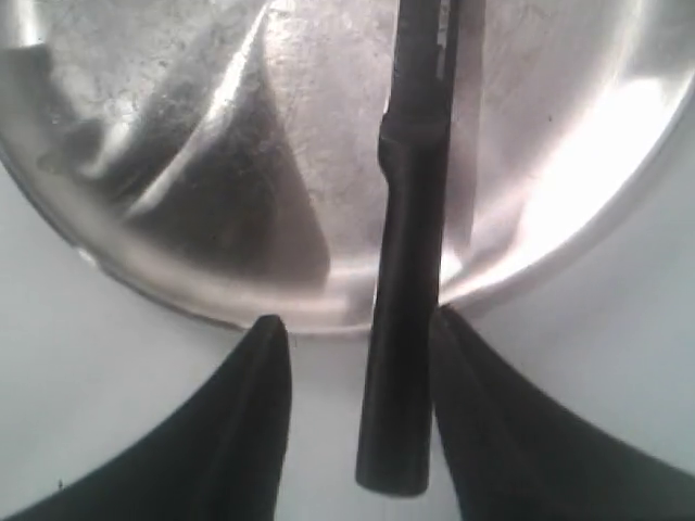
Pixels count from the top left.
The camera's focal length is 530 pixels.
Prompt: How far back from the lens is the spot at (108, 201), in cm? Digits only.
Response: 20.5

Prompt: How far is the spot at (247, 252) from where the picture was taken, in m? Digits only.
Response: 0.197

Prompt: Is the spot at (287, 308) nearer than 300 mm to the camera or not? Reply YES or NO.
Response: YES

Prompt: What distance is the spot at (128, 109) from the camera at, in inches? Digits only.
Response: 7.9

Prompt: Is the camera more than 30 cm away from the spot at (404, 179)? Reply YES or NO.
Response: NO

